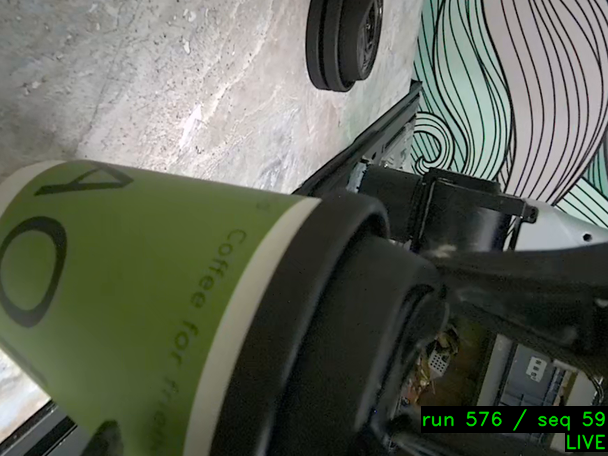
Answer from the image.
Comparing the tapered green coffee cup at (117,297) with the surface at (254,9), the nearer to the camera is the tapered green coffee cup at (117,297).
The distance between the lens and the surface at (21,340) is 11.8 centimetres.
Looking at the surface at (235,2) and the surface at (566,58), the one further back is the surface at (566,58).
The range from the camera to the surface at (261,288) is 9.1 centimetres.
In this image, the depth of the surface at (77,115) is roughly 15.6 centimetres.
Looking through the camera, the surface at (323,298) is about 9.3 centimetres away.
